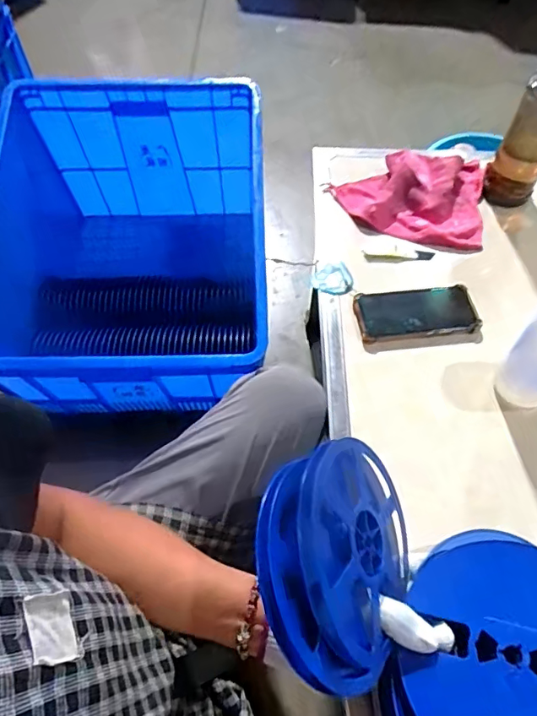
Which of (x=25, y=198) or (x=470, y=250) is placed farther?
(x=25, y=198)

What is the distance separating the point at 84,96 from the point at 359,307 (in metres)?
0.74

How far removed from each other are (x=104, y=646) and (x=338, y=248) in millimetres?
621

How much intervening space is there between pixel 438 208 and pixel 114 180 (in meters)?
0.81

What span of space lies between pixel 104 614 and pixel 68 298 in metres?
0.82

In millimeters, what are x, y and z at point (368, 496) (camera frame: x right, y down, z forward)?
(87, 120, 429)

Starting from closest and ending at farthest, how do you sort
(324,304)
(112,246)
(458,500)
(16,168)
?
(458,500)
(324,304)
(16,168)
(112,246)

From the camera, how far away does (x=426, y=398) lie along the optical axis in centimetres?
61.6

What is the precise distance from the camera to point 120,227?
1.34m

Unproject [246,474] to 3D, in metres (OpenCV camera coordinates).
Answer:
(-0.025, 0.133, 0.561)

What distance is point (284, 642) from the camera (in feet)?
1.15

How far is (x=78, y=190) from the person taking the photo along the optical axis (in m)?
1.23

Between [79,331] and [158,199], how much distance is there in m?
0.44

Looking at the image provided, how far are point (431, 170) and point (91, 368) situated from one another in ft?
2.09

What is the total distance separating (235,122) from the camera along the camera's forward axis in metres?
1.03

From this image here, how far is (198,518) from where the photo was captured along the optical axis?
0.54 metres

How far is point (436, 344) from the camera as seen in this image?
657 millimetres

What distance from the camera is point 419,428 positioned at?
0.60 m

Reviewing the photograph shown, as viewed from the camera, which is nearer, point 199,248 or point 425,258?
point 425,258

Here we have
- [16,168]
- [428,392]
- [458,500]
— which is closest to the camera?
[458,500]

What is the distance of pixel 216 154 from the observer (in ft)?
3.69

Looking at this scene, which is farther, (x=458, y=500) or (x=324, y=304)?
(x=324, y=304)

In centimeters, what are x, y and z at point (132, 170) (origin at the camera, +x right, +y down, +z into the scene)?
(-32.5, -45.1, 118.5)
